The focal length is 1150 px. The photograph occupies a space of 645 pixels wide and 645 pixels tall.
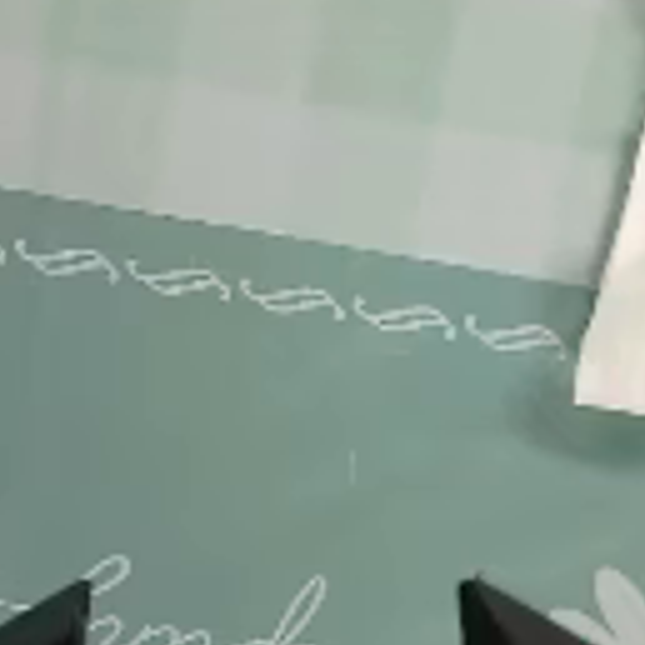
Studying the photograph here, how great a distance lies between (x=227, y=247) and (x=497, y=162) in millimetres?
86

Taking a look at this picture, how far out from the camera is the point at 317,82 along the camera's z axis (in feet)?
1.138

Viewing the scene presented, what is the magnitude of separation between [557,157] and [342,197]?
0.214ft

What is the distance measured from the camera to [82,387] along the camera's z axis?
363 mm

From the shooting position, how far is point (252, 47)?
345mm

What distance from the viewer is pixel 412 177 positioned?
352 millimetres

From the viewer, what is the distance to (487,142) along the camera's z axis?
350 mm

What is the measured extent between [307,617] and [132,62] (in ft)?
0.609

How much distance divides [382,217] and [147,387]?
0.091 metres

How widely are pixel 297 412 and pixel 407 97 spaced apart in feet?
0.337

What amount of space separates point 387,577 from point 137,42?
186 millimetres

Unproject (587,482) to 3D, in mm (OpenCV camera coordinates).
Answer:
(84, 51, 368)

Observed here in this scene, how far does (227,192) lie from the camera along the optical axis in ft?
1.157

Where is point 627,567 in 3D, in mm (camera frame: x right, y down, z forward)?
(98, 79, 372)

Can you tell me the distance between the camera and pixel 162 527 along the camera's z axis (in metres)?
0.371

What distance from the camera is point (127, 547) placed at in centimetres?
37.2

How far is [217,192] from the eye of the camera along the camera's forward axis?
0.353 meters

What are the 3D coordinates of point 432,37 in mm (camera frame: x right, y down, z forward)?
(32, -84, 345)
